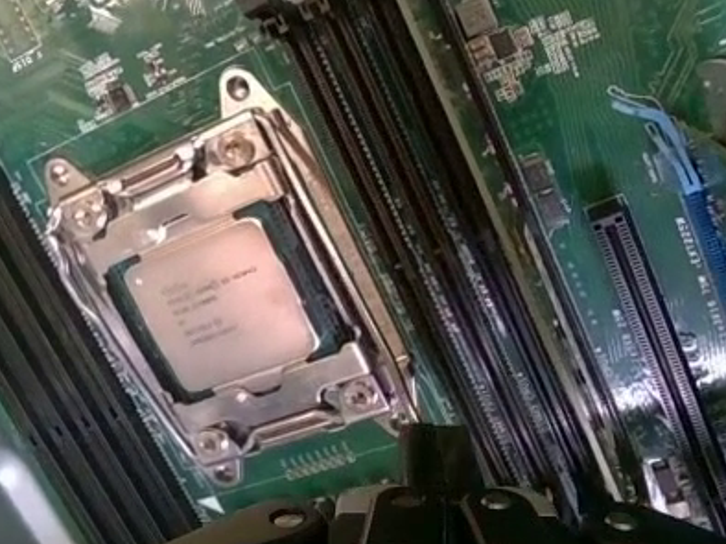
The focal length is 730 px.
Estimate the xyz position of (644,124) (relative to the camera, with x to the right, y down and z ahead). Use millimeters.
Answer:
(61, -32, 155)

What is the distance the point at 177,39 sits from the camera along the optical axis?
0.17 meters

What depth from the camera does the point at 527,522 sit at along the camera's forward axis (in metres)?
0.10

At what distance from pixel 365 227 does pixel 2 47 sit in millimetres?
103

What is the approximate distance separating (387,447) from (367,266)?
0.05 metres

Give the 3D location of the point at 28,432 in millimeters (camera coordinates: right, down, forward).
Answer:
(-99, 47, 220)

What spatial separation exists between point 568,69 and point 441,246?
0.160 ft

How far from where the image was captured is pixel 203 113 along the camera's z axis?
175mm

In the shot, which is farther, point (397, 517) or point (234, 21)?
point (234, 21)

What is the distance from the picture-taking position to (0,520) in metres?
0.22

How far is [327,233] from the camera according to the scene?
0.17m

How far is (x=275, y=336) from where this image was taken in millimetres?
184

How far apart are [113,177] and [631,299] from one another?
12.8cm

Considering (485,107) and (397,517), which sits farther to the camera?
(485,107)

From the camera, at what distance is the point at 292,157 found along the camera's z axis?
0.559 ft

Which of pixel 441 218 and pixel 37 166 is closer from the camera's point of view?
pixel 441 218

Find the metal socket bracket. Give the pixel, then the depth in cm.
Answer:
[96,205], 18.5 cm

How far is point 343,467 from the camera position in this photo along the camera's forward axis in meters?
0.20
